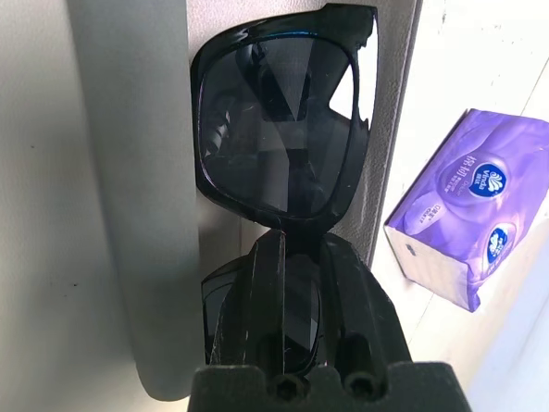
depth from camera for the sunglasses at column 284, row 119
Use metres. 0.11 m
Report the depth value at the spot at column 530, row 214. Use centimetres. 25 cm
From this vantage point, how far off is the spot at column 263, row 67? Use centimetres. 10 cm
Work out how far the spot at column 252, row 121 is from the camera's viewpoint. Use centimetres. 11 cm
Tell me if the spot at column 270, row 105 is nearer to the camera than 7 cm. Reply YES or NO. NO
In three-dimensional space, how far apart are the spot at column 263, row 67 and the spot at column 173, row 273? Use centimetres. 7 cm
